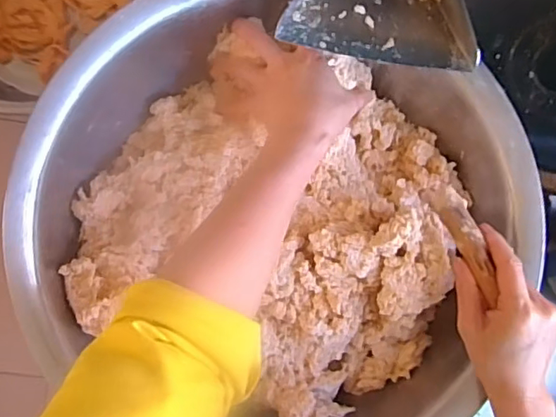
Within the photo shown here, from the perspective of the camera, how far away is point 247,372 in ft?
1.106

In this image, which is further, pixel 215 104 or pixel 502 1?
pixel 502 1

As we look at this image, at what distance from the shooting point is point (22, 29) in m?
1.344

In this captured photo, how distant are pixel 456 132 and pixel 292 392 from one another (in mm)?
296

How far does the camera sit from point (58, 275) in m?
0.475

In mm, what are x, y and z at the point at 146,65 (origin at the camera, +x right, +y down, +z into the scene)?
(-122, -133, 509)

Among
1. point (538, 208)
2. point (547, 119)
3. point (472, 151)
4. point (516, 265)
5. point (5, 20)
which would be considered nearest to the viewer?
point (516, 265)

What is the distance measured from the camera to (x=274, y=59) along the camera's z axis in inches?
18.83

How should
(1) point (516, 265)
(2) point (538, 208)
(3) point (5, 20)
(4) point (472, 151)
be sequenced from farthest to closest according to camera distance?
(3) point (5, 20)
(4) point (472, 151)
(2) point (538, 208)
(1) point (516, 265)

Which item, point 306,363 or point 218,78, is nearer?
point 306,363

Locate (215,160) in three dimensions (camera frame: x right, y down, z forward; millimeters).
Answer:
(-61, -46, 527)

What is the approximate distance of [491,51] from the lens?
80.6cm

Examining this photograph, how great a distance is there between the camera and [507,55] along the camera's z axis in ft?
2.620

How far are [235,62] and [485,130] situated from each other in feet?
0.793

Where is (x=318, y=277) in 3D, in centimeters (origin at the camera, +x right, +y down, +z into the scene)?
(3.7, 6.3, 48.9)

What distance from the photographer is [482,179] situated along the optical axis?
51.8cm

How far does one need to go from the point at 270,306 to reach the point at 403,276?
0.122 meters

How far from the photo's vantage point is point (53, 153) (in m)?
0.470

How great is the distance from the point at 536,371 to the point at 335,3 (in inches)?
13.36

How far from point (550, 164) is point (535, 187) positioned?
413 millimetres

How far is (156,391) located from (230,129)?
0.316 meters

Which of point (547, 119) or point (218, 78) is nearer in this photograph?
point (218, 78)

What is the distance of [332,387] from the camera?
20.11 inches
